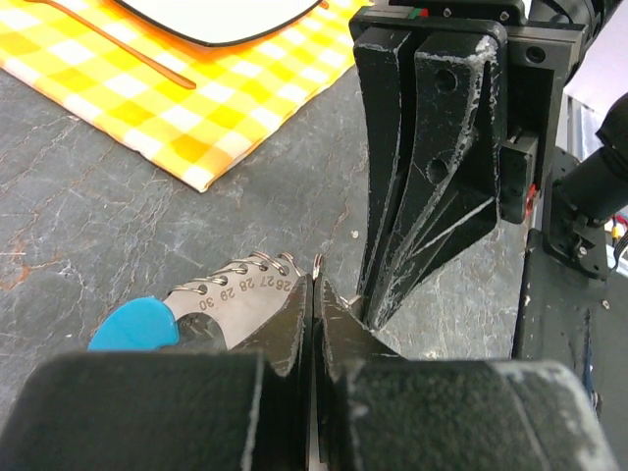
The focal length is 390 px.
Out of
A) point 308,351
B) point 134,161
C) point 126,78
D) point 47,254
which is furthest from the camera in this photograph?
point 126,78

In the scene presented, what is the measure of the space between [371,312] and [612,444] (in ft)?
0.78

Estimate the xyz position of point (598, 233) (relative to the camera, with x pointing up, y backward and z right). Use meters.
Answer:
(0.004, -0.402, 0.295)

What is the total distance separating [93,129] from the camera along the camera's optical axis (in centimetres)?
27.8

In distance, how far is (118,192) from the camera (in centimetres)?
25.6

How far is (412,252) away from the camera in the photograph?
0.17m

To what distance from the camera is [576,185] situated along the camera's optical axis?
0.40m

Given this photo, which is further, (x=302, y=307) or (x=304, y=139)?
(x=304, y=139)

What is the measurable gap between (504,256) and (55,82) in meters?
0.40

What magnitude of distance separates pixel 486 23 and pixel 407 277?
10.3cm

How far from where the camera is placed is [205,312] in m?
0.16

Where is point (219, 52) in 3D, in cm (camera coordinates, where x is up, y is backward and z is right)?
(18.0, -37.3, -9.8)

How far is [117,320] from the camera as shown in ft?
0.51

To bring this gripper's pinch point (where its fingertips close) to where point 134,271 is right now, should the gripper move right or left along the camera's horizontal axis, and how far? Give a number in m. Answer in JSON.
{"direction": "left", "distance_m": 0.109}

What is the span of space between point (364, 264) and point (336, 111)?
0.26 meters

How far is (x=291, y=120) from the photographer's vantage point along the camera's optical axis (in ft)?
1.17

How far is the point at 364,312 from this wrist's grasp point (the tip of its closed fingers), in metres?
0.04

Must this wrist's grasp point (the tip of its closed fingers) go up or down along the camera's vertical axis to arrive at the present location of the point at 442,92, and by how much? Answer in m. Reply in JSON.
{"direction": "up", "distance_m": 0.065}

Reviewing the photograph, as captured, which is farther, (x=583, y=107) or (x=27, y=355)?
(x=583, y=107)

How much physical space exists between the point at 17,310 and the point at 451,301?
0.28 metres

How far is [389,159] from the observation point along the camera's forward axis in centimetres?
15.3

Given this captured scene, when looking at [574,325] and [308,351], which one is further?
[574,325]

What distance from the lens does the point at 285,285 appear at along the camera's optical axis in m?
0.16

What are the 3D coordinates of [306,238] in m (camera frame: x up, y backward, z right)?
(-0.002, -0.287, -0.010)

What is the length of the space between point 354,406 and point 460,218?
15.1cm

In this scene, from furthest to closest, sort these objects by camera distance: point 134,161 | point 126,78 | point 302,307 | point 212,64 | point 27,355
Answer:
point 212,64 → point 126,78 → point 134,161 → point 27,355 → point 302,307

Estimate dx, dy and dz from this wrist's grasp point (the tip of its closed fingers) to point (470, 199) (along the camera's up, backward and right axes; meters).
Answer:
(0.035, -0.020, 0.068)
